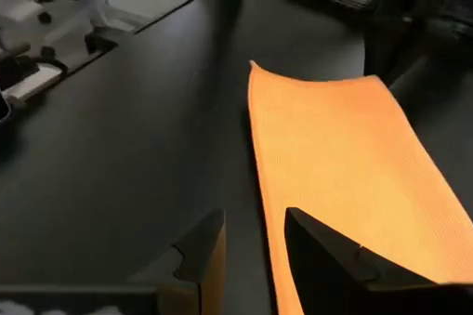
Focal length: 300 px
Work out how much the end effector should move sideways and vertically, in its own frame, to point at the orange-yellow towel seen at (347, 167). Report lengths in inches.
3.3 in to the right, 1.0 in down
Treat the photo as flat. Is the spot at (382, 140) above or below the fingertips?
Above
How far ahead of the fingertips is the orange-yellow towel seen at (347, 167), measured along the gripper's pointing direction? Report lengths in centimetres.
Around 12.6 cm
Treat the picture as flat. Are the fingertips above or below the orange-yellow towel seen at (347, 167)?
Below
